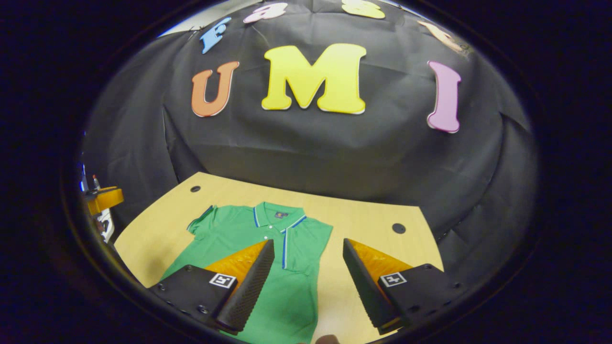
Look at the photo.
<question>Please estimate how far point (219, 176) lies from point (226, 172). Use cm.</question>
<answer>8.7 centimeters</answer>
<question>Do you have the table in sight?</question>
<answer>yes</answer>
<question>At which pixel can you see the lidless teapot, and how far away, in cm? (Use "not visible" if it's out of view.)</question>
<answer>not visible</answer>
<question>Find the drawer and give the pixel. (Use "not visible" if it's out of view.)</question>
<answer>not visible</answer>
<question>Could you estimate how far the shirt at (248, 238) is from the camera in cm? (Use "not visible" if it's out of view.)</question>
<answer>38.3 centimeters</answer>
